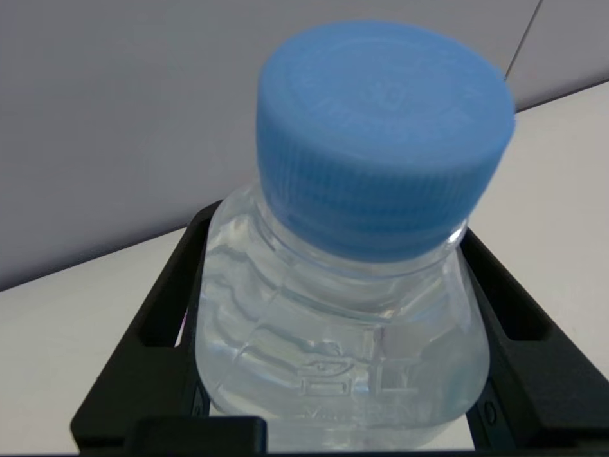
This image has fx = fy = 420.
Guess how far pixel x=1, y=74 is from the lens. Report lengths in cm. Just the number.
16.2
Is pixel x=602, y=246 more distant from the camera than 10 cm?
Yes.
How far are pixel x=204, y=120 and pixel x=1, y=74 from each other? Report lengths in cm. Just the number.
9.0
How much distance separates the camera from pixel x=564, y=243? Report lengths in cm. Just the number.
27.3
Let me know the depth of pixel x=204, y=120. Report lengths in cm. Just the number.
22.3
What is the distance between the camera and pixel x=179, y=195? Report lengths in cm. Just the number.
25.2
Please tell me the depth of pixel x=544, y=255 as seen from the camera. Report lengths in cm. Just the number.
26.6
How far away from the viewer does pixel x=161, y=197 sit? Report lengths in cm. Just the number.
24.7
